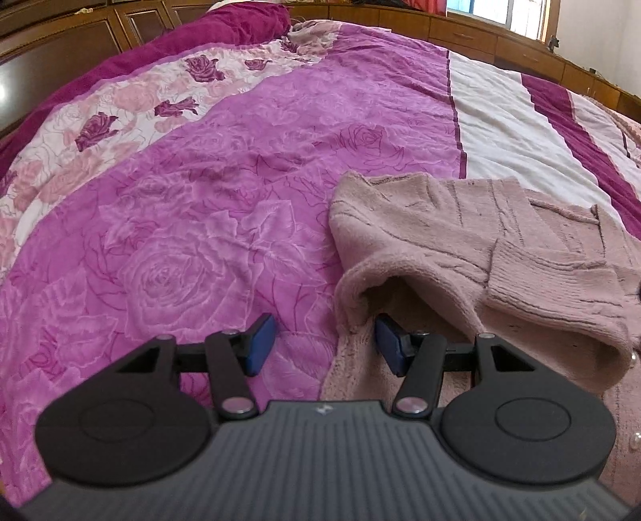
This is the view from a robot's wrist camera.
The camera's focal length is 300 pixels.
Operator: For this image, determine the depth of pixel (x=200, y=309).
[A] 0.254 m
[B] 0.372 m
[C] 0.173 m
[D] 0.547 m
Robot: C
Operator: What depth would a depth sensor at the camera report for pixel (x=241, y=310)?
[A] 0.082 m
[B] 0.364 m
[C] 0.039 m
[D] 0.173 m
Robot: D
Operator: Which is further into the scene, pixel (x=185, y=156) or pixel (x=305, y=54)?
[A] pixel (x=305, y=54)
[B] pixel (x=185, y=156)
Robot: A
Operator: Does the camera see pixel (x=545, y=121) from a shorter distance than pixel (x=428, y=469)?
[A] Yes
[B] No
Robot: B
Operator: I want to know how far pixel (x=348, y=76) is from the camera.
[A] 0.662 m
[B] 1.237 m
Robot: A
Operator: Please give distance of pixel (x=545, y=121) from pixel (x=305, y=54).
[A] 0.822 m
[B] 1.634 m
Robot: A
